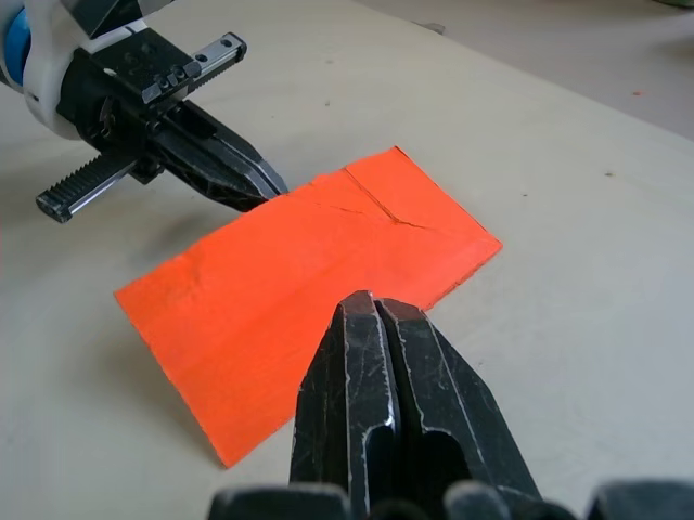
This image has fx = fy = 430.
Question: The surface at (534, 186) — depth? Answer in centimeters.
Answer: The camera is separated from the surface at (534, 186) by 22.2 cm.

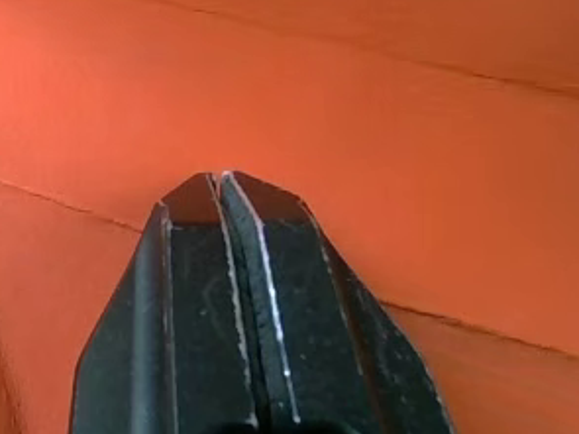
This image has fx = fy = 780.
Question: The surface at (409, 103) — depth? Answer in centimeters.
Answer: The camera is separated from the surface at (409, 103) by 11.1 cm.

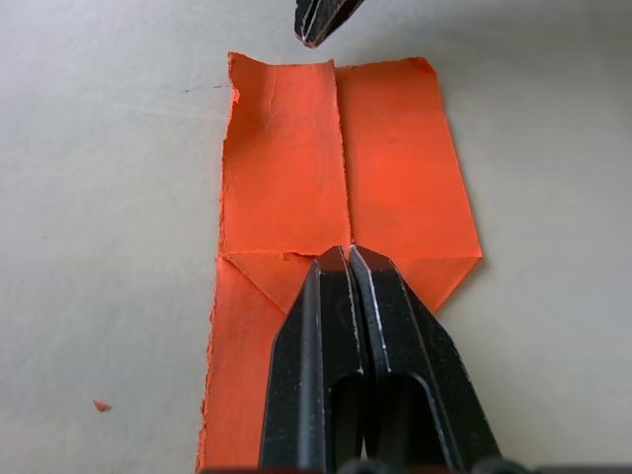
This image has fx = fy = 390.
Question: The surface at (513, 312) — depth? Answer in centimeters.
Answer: The camera is separated from the surface at (513, 312) by 10.4 cm.

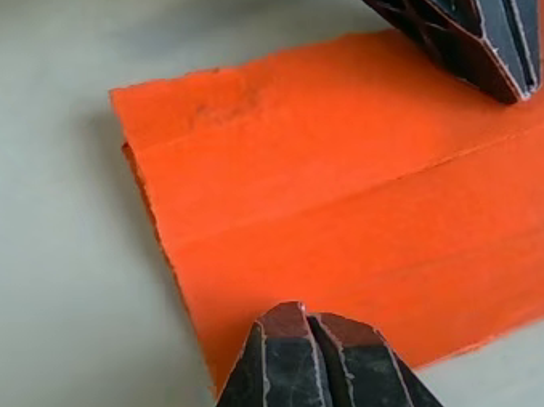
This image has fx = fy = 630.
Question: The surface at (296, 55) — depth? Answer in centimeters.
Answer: The camera is separated from the surface at (296, 55) by 13.8 cm.

